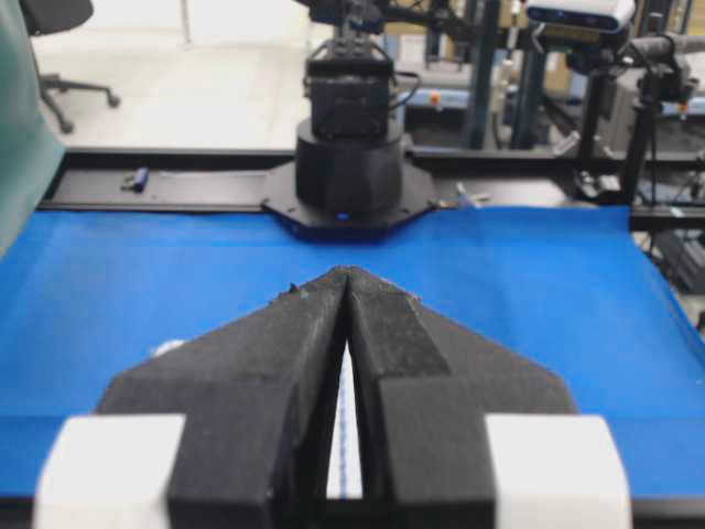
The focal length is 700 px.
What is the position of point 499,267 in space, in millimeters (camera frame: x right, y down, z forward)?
(165, 7, 723)

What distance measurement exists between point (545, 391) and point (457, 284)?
0.642 metres

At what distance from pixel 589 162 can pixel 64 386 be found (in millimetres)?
959

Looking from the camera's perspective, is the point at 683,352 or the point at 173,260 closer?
the point at 683,352

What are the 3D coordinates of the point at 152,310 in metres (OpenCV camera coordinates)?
(-0.034, 0.009, 0.128)

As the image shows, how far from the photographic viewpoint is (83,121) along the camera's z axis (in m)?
3.176

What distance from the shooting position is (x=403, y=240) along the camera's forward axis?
30.25 inches

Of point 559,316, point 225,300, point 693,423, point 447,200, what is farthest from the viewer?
point 447,200

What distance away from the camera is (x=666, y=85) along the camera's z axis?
807 millimetres

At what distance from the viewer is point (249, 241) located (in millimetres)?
767

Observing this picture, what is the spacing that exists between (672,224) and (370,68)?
40.6cm

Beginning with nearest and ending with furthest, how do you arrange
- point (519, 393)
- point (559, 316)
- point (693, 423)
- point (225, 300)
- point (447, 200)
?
point (519, 393) → point (693, 423) → point (559, 316) → point (225, 300) → point (447, 200)

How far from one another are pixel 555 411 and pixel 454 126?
2536 mm

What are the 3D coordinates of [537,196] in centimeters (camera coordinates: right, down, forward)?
(24.9, -8.0, 88.7)

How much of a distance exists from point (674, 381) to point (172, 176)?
87.4cm

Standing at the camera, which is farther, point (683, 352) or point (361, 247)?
point (361, 247)

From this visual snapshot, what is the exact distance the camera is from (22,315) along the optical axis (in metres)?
0.647

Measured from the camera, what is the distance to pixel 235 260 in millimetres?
732

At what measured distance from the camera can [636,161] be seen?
0.883 m

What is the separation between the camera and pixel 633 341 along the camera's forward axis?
109 mm

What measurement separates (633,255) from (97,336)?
72.5 centimetres

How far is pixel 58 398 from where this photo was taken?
9.5 centimetres
